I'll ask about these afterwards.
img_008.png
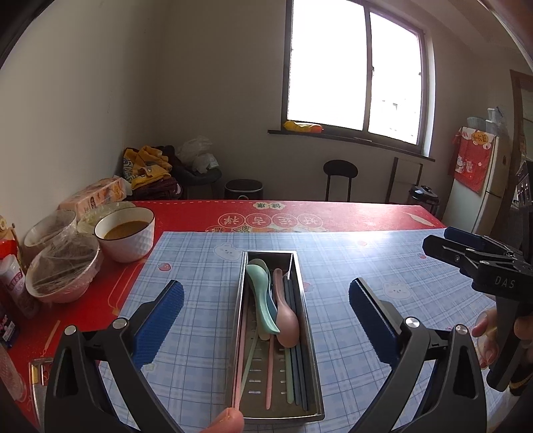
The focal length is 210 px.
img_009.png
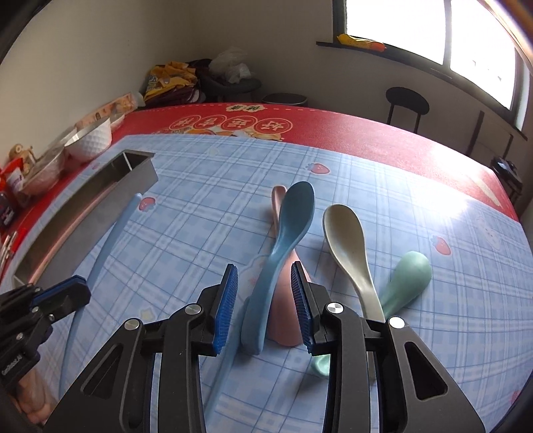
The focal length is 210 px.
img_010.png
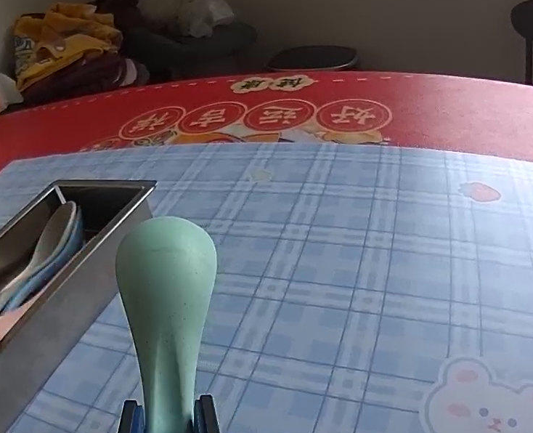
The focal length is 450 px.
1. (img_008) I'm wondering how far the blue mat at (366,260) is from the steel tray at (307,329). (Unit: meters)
0.259 meters
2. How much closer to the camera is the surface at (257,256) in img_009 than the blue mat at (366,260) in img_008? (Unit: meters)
0.237 meters
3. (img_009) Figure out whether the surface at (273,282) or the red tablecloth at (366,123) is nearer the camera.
the surface at (273,282)
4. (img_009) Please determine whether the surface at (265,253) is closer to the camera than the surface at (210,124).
yes
